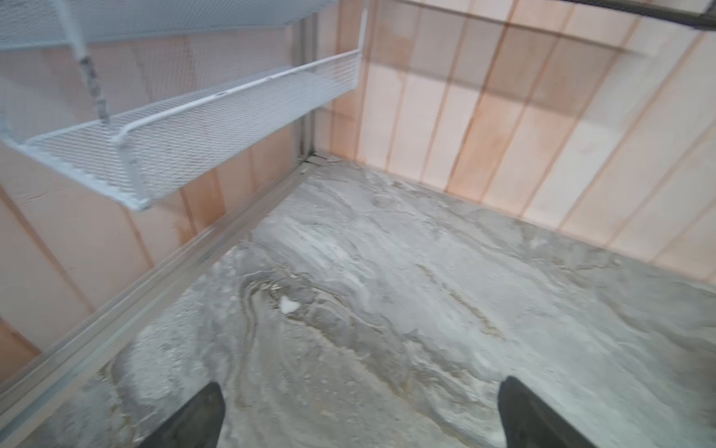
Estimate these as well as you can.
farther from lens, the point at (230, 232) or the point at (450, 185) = the point at (450, 185)
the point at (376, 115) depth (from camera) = 0.499m
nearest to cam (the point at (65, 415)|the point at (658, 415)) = the point at (65, 415)
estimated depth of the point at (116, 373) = 0.226m
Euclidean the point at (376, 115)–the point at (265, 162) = 0.207m
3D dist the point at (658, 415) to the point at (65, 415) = 0.499m
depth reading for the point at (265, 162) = 0.446m
